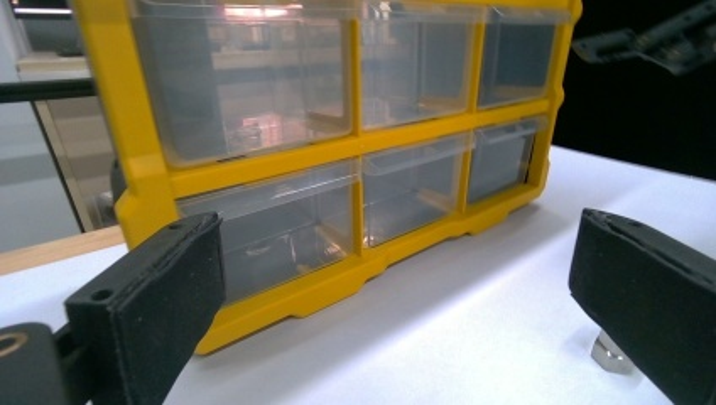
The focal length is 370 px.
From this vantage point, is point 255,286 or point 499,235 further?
point 499,235

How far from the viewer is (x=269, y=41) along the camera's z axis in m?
0.20

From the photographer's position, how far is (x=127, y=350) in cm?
5.7

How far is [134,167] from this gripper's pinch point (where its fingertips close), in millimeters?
126

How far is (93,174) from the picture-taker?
113.1 centimetres

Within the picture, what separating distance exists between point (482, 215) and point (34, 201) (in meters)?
1.29

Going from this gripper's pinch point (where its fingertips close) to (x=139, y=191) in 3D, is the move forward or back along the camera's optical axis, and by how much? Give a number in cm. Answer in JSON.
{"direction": "forward", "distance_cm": 5.6}

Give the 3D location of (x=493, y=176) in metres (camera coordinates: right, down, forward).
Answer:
(0.139, -0.027, 0.377)

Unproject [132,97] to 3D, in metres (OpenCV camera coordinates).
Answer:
(-0.098, -0.046, 0.158)

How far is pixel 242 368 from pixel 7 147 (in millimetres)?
1209

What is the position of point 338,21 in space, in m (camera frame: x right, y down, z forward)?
(-0.012, -0.107, 0.216)

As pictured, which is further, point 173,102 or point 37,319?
point 37,319

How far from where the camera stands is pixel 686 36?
0.23m

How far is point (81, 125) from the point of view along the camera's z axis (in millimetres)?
1072

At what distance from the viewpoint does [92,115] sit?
1.08 metres

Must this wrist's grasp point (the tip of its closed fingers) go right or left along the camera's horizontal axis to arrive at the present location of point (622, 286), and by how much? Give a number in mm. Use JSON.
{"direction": "right", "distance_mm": 45}

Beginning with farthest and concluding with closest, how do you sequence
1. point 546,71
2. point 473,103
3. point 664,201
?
1. point 664,201
2. point 546,71
3. point 473,103

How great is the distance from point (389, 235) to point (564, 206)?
238mm

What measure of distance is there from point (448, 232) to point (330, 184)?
0.15m

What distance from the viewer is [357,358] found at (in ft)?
0.75

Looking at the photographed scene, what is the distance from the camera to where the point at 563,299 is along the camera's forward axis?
0.28 m

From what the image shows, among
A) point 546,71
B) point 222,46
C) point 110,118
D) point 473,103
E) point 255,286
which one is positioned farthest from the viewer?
point 546,71

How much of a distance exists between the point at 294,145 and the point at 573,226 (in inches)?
12.03

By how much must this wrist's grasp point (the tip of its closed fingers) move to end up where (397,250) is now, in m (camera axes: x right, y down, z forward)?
(0.023, 0.032, 0.191)

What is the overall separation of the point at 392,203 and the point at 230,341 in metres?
0.16

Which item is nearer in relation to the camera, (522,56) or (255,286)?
(255,286)

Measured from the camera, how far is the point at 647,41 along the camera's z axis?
0.25m
